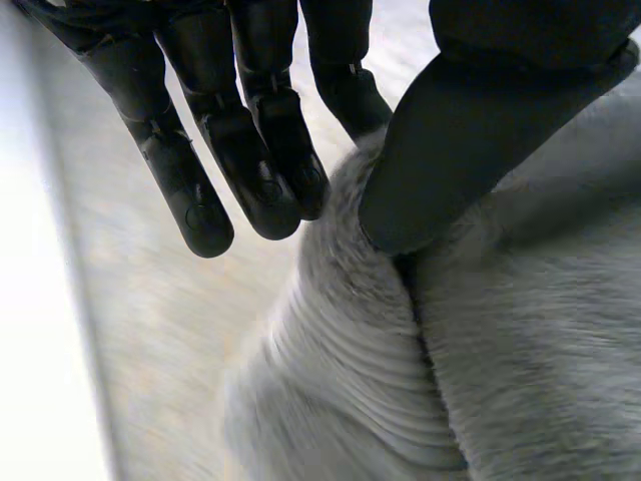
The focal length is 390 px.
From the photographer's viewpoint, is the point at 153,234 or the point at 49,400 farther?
the point at 153,234

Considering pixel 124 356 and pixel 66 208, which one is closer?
pixel 124 356

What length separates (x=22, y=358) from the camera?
1.867 ft

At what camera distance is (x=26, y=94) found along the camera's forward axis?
2.734 feet

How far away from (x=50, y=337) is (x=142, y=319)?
137mm

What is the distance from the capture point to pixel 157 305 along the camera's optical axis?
0.68 metres

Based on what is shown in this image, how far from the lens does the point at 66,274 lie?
712 millimetres

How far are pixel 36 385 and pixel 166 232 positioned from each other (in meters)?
0.31

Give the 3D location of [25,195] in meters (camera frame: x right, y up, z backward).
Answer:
(-0.538, 0.087, -0.708)

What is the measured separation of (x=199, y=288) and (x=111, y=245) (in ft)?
0.71

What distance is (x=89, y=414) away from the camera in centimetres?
60.8

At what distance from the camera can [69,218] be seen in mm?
799

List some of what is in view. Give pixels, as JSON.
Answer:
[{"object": "towel", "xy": [482, 381]}]

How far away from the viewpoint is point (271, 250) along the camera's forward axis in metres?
0.69

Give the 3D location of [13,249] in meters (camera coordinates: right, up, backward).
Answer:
(-0.505, -0.008, -0.639)

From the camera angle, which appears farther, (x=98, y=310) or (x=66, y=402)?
(x=98, y=310)

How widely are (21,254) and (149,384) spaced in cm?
30.7

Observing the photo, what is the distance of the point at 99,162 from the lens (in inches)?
33.60
